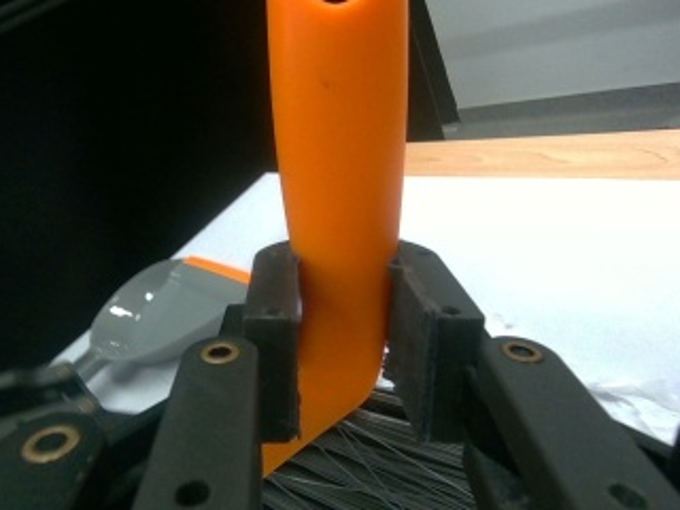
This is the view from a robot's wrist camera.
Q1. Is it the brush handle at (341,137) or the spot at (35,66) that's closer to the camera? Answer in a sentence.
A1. Of the brush handle at (341,137) and the spot at (35,66), the lower depth value goes to the brush handle at (341,137).

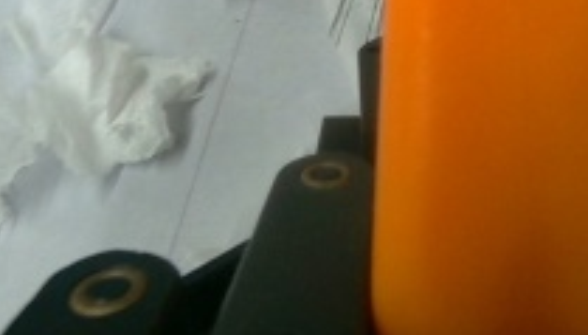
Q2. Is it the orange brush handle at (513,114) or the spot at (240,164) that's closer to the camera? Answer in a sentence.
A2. Of the orange brush handle at (513,114) and the spot at (240,164), the lower depth value goes to the orange brush handle at (513,114).

